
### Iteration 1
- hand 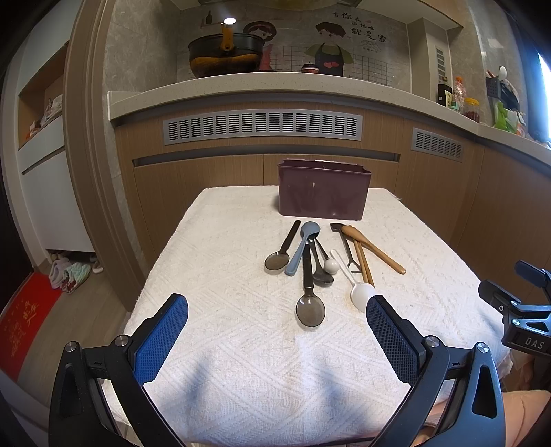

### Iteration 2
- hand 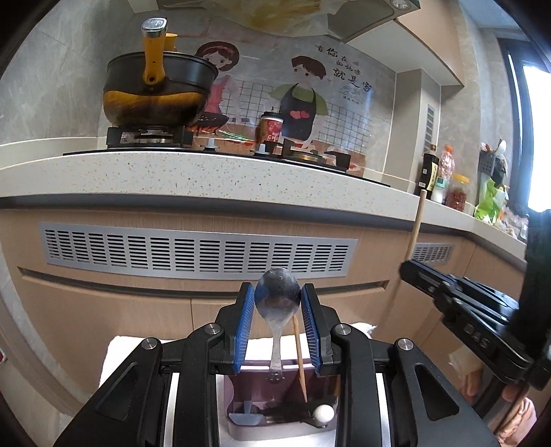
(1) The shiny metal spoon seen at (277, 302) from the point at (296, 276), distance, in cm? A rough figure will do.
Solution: roughly 26 cm
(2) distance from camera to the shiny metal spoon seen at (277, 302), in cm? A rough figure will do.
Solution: 11 cm, roughly.
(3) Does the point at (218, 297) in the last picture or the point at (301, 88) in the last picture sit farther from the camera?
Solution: Looks like the point at (301, 88) in the last picture.
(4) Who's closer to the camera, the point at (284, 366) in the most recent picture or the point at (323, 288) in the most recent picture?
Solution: The point at (284, 366) in the most recent picture is closer.
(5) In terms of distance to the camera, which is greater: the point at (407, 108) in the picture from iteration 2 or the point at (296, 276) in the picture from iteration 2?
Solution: The point at (407, 108) in the picture from iteration 2 is farther.
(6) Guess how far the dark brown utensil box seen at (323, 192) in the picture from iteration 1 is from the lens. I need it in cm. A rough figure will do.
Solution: Around 40 cm.
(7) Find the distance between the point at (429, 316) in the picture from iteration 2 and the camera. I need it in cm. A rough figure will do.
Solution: 67 cm.
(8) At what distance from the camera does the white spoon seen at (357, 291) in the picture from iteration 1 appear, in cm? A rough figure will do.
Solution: The white spoon seen at (357, 291) in the picture from iteration 1 sits about 25 cm away.
